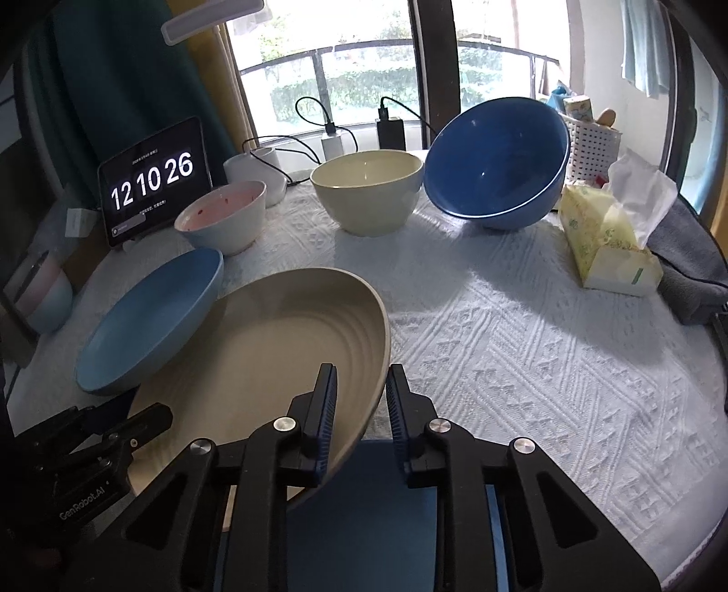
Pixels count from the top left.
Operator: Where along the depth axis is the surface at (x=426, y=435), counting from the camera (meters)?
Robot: Roughly 0.075 m.
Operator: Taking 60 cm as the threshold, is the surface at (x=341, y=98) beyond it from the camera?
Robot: Yes.
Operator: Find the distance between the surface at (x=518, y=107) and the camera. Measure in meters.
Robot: Roughly 0.219 m.
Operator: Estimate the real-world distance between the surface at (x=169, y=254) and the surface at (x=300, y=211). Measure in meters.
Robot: Roughly 0.209 m.
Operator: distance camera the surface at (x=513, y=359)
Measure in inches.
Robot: Roughly 6.7 in.
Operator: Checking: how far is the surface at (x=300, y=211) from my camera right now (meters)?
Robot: Roughly 0.361 m.
